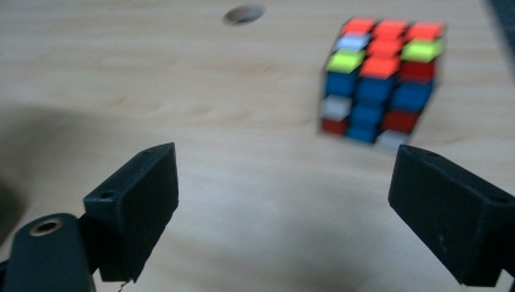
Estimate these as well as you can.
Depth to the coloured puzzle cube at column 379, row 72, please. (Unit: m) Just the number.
0.139
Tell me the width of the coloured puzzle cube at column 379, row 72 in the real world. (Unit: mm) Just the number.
55
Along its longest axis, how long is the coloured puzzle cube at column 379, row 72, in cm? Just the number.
7.7
